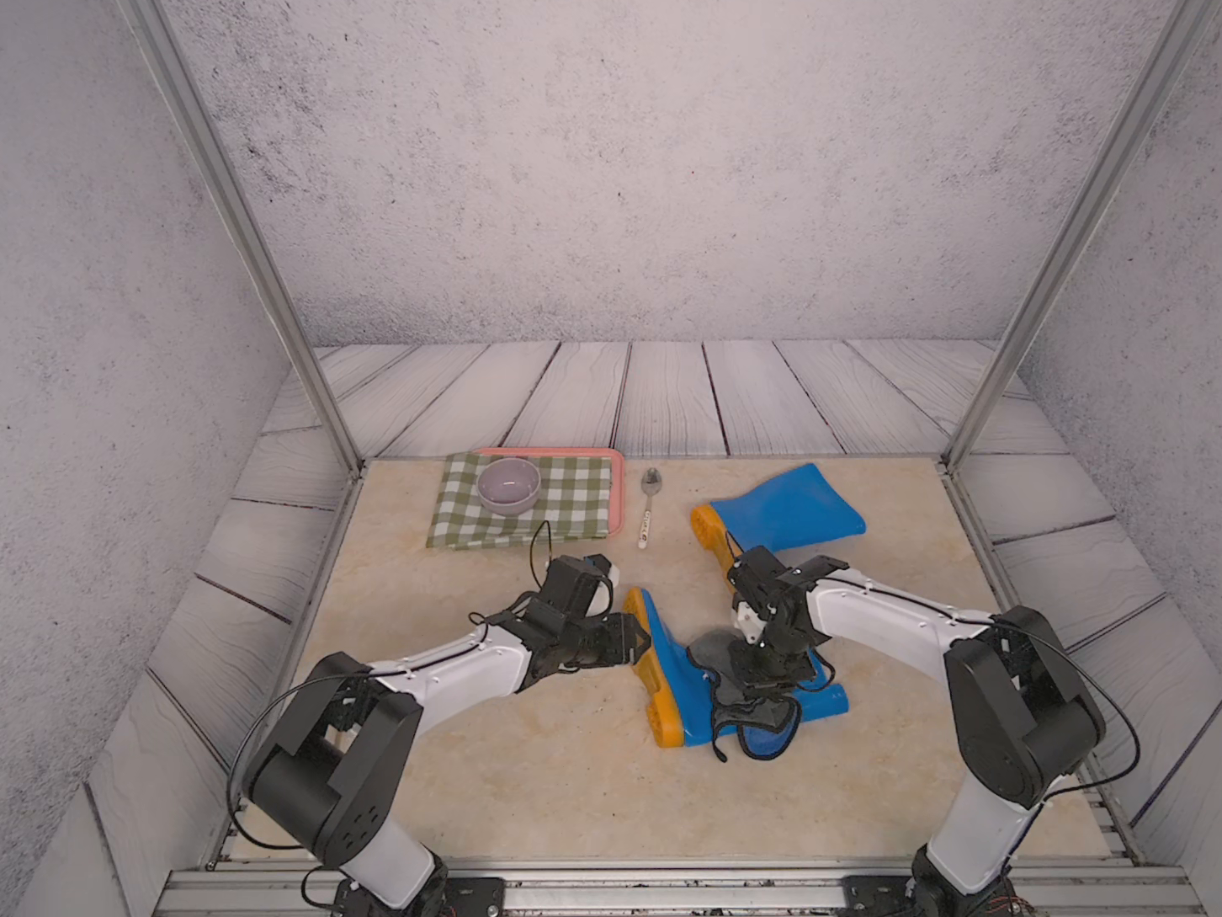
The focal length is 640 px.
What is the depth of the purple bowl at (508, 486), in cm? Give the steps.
True size: about 11.8 cm
Edge pixels: (476, 481), (540, 491)
Size in the image = sqrt((540 - 476)^2 + (491 - 481)^2) = 65 px
Distance from the camera = focal length * true size / size in the image = 640 * 11.8 / 65 = 116.2 cm
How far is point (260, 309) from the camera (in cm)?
97.7
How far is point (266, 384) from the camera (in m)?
0.990
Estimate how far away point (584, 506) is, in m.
1.157
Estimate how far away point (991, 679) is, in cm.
48.2
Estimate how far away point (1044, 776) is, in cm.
47.2
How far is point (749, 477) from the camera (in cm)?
120.6
